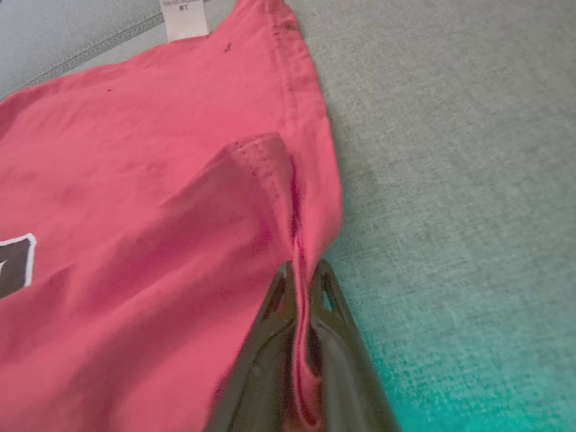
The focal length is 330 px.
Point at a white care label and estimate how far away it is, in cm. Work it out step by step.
Position in the image: (183, 8)
Edges: (162, 13), (203, 4)
Apparent span = √((203 - 162)² + (13 - 4)²) = 42 px
Actual span ≈ 2.6 cm
Distance from the camera = focal length × actual span / apparent span = 330 × 2.6 / 42 = 20.4 cm
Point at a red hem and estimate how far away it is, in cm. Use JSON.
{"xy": [299, 270], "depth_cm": 9.4}
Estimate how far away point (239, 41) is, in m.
0.179
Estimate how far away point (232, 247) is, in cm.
10.8
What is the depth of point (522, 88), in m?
0.122
